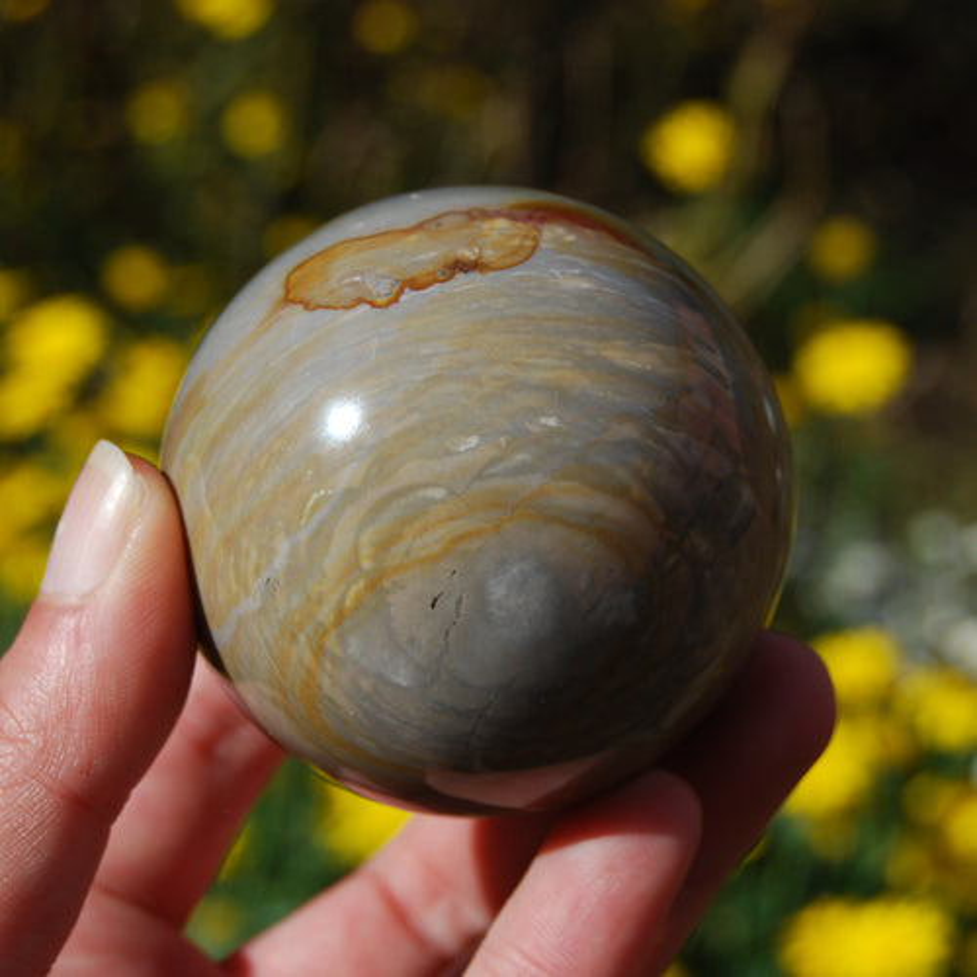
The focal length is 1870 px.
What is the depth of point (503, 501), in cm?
17.8
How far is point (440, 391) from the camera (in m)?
0.18
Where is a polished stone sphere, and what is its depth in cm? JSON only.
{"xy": [479, 499], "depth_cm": 17.7}
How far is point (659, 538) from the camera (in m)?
0.18
